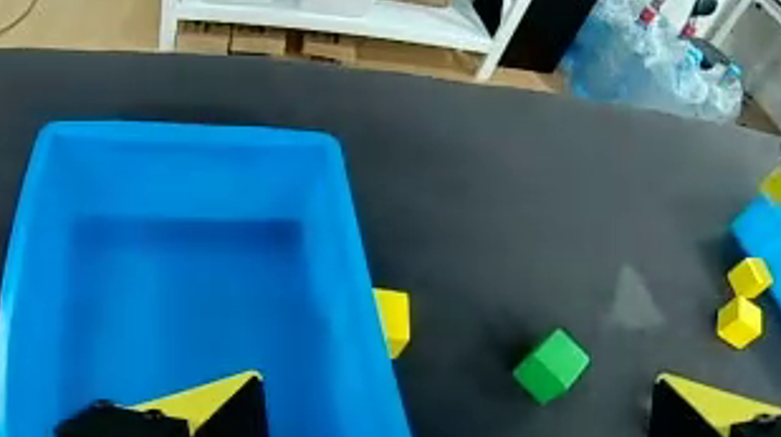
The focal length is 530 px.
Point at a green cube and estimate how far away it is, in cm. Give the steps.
Location: (559, 359)
Endpoints: (528, 392), (577, 343)
Size in pixels = sqrt((577 - 528)**2 + (392 - 343)**2) = 69 px
Real size ~ 4.2 cm
Depth = focal length * real size / size in pixels = 530 * 4.2 / 69 = 32.3 cm
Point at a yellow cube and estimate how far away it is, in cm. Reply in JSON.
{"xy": [739, 317], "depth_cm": 40.2}
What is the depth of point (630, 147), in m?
0.567
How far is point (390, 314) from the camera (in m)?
0.289
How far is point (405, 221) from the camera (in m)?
0.370
